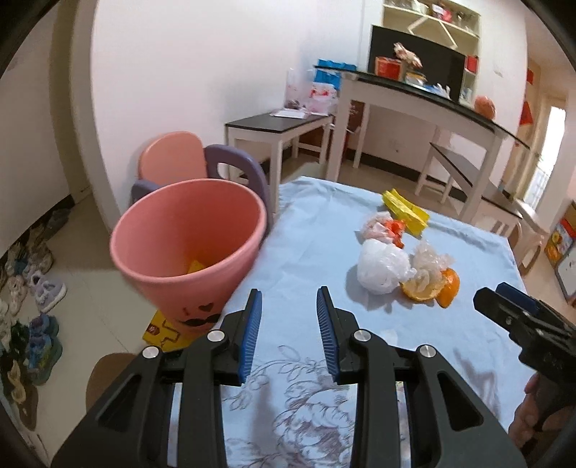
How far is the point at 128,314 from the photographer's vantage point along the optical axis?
648 mm

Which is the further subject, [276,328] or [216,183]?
[216,183]

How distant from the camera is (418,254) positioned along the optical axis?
10.12 inches

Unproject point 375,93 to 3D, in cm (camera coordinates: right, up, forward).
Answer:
(29.9, 49.4, 60.0)

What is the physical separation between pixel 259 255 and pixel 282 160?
5.267ft

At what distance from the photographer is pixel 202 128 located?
84.7cm

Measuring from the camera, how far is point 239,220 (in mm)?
355

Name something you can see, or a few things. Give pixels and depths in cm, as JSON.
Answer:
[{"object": "pink bucket", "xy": [191, 245], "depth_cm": 41.2}, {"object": "blue tablecloth", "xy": [317, 252], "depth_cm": 29.1}, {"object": "tall white table", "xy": [414, 104], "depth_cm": 56.3}, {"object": "yellow packet", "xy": [405, 209], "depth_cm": 34.5}, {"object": "white crumpled bag", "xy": [382, 270], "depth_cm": 21.9}, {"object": "yellow box", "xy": [162, 329], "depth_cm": 37.4}]

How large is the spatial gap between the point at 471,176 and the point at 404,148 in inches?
37.91

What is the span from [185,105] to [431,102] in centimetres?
91.0

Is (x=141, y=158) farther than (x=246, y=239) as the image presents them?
Yes

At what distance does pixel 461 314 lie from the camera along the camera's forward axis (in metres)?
0.22

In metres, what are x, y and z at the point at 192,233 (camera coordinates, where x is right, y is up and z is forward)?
(-0.183, 0.009, 0.397)

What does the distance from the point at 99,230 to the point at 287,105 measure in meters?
1.54

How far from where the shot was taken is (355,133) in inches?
64.54

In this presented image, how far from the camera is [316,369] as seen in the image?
0.18 meters

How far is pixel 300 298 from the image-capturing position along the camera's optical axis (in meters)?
0.23
